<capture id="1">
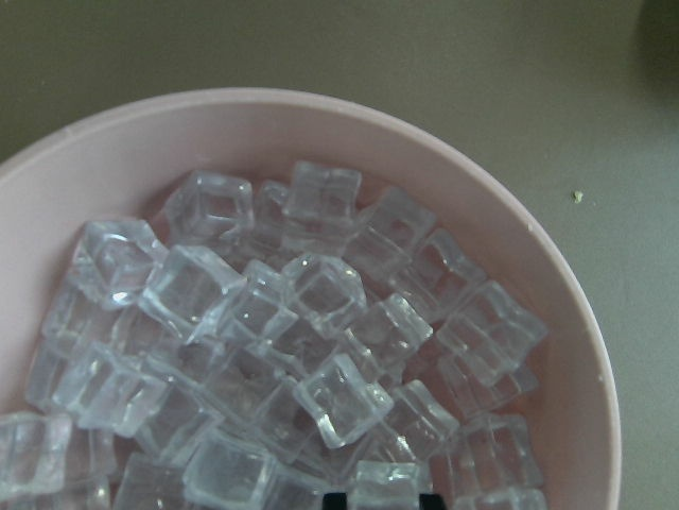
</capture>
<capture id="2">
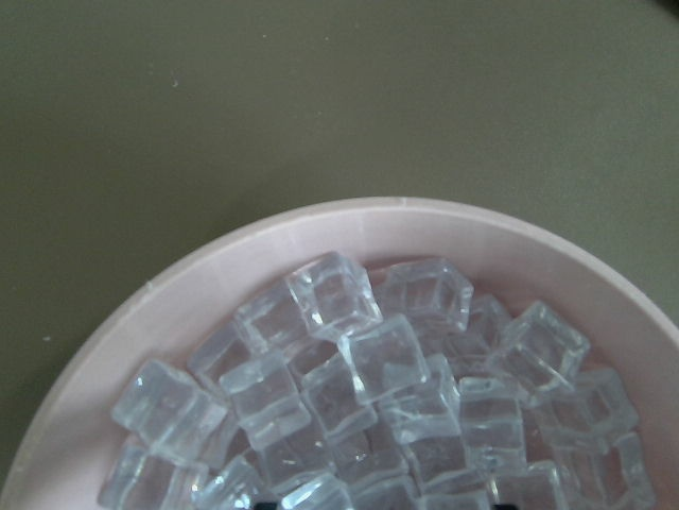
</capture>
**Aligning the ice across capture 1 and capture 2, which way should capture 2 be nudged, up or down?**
Up

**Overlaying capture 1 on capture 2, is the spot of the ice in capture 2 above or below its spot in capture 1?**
Below

